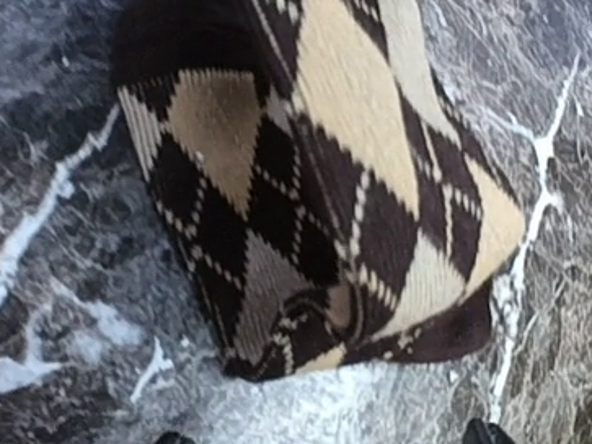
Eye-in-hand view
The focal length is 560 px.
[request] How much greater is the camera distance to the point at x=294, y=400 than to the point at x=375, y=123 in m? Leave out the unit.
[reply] 0.055
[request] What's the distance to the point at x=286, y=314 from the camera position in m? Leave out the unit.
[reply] 0.141
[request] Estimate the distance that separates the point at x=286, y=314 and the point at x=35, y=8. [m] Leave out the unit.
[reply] 0.117
